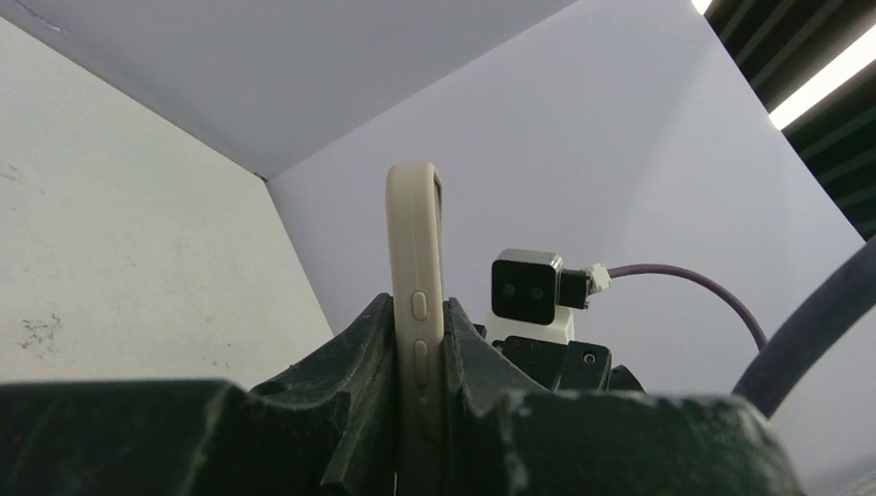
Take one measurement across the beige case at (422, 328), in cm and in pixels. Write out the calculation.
Real size ~ 1.1 cm
Endpoints: (396, 329), (443, 328)
Size in the image = sqrt((443 - 396)**2 + (329 - 328)**2) = 47 px
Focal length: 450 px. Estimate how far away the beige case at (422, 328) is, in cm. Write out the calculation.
Distance = focal length * real size / size in the image = 450 * 1.1 / 47 = 10.5 cm
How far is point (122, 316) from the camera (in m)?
0.379
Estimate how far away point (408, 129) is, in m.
0.923
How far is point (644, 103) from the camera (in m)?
0.857
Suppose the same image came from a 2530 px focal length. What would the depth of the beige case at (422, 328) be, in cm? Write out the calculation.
Distance = focal length * real size / size in the image = 2530 * 1.1 / 47 = 59.2 cm
